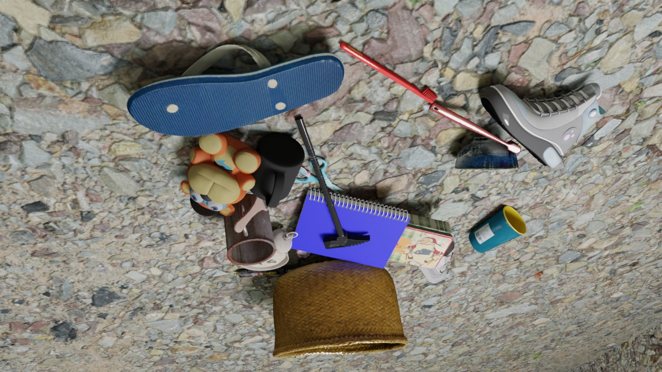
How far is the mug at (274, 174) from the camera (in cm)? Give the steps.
Edges: (288, 133), (259, 198)
Real size ≈ 11.6 cm
Size in the image = √((288 − 259)² + (198 − 133)²) = 71 px
Focal length ≈ 470 px
Distance = focal length × real size / size in the image = 470 × 11.6 / 71 = 76.8 cm
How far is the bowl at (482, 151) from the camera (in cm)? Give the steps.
Edges: (456, 156), (516, 157)
Real size ≈ 11.3 cm
Size in the image = √((516 − 456)² + (157 − 156)²) = 60 px
Distance = focal length × real size / size in the image = 470 × 11.3 / 60 = 88.5 cm
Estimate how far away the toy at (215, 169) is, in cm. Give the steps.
Edges: (222, 133), (222, 215)
Real size ≈ 13.3 cm
Size in the image = 215 − 133 = 82 px
Distance = focal length × real size / size in the image = 470 × 13.3 / 82 = 76.2 cm
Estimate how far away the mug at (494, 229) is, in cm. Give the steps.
Edges: (470, 242), (521, 216)
Real size ≈ 14.0 cm
Size in the image = √((521 − 470)² + (242 − 216)²) = 57 px
Distance = focal length × real size / size in the image = 470 × 14.0 / 57 = 115.4 cm
